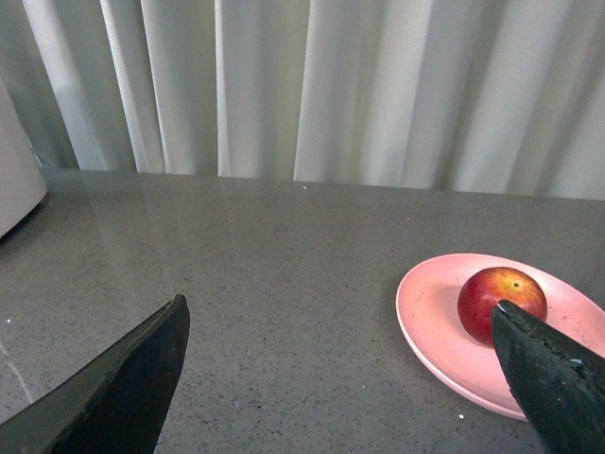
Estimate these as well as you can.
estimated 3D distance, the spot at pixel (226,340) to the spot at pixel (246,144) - 42.0 centimeters
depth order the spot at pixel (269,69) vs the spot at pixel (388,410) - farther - The spot at pixel (269,69)
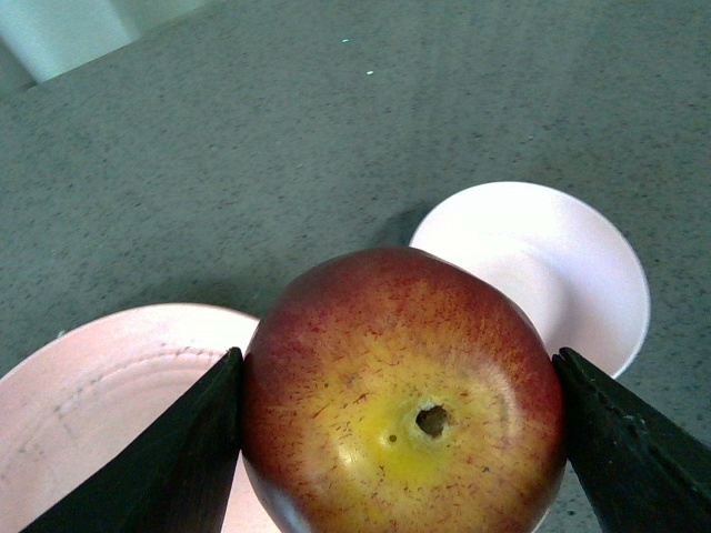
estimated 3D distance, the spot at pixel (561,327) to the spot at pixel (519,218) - 6.6 centimeters
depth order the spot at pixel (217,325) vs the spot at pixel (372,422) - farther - The spot at pixel (217,325)
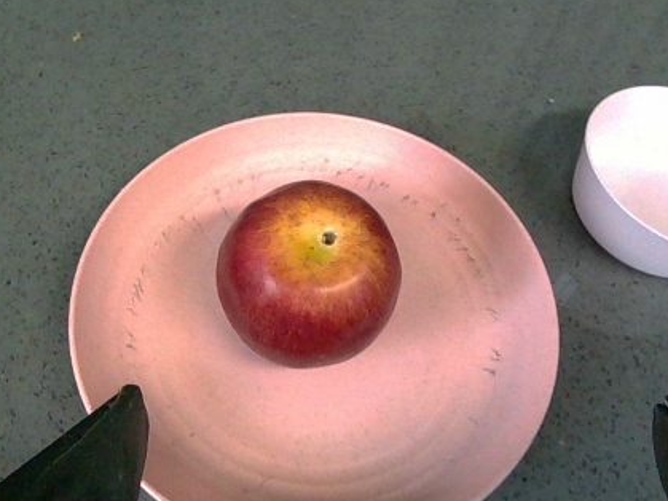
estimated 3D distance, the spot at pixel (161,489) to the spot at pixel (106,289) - 9.8 centimeters
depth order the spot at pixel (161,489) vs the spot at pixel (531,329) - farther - The spot at pixel (531,329)
